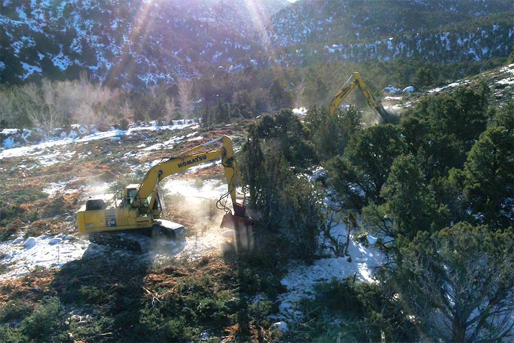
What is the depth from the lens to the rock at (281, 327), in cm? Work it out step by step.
Edge pixels: (273, 323), (288, 330)
Actual span across the line of sight ≈ 37.7 cm
Apparent span = √((288 − 273)² + (330 − 323)²) = 17 px
Focal length ≈ 360 px
Depth = focal length × actual span / apparent span = 360 × 37.7 / 17 = 798.4 cm
